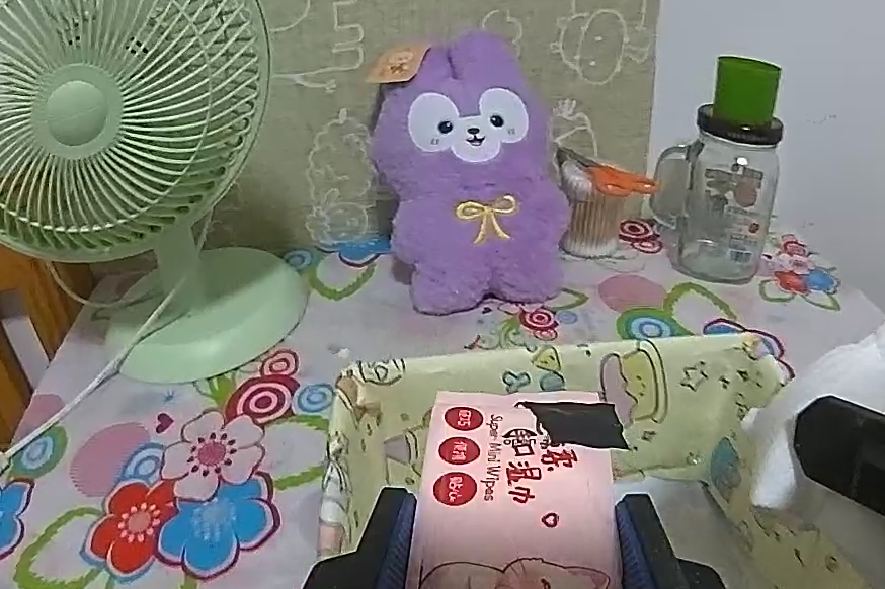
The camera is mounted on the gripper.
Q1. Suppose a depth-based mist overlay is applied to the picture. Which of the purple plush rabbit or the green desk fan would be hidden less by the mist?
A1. the green desk fan

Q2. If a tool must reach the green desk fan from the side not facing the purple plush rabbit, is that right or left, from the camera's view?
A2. left

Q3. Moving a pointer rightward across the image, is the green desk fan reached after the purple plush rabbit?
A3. no

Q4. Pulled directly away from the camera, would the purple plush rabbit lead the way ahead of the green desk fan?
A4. yes

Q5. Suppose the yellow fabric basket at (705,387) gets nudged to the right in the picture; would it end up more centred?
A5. no

